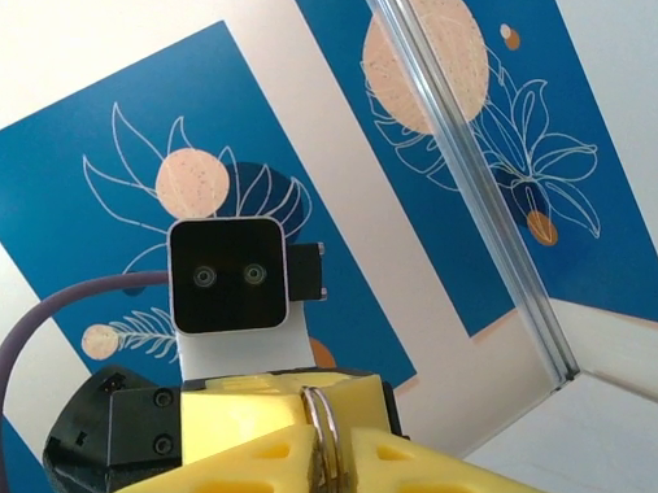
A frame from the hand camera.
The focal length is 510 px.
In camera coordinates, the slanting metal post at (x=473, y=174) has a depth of 80.8 cm.
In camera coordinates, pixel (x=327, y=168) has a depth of 77.8 cm.
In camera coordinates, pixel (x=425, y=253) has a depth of 82.2 cm.
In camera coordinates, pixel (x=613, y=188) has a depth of 59.3 cm.
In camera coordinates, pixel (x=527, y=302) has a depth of 85.3 cm.
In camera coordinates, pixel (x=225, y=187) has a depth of 74.2 cm.
